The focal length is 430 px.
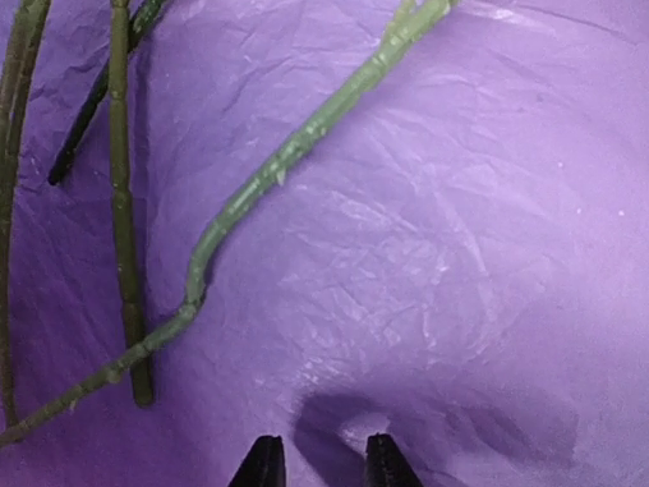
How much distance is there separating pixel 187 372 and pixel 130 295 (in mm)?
28

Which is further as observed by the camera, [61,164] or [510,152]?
[61,164]

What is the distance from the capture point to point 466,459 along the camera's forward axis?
0.287 feet

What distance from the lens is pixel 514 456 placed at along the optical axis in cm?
8.4

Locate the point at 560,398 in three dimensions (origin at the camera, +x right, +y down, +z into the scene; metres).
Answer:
(0.051, 0.034, 0.080)

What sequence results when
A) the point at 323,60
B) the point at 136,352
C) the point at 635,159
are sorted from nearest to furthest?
1. the point at 635,159
2. the point at 323,60
3. the point at 136,352

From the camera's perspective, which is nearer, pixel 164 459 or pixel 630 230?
pixel 630 230

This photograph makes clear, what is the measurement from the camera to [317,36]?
0.319 feet

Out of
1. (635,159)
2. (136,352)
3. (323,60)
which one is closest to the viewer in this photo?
(635,159)

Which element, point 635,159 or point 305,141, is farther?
point 305,141

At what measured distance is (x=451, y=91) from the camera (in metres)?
0.087

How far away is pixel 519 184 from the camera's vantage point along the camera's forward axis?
83 mm

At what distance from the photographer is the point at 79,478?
137 mm

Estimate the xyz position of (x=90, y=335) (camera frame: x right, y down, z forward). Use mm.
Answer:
(-78, 32, 129)

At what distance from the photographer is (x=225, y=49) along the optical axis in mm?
106

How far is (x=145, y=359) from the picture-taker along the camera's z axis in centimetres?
11.7

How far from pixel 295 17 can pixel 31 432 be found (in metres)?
0.193

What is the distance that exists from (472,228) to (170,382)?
9.2 centimetres

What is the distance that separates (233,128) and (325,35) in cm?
3.3

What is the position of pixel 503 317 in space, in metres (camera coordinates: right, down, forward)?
(0.038, 0.016, 0.085)

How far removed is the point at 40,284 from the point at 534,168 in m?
0.164

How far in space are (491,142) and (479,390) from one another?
0.053 m

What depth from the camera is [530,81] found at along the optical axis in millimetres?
81
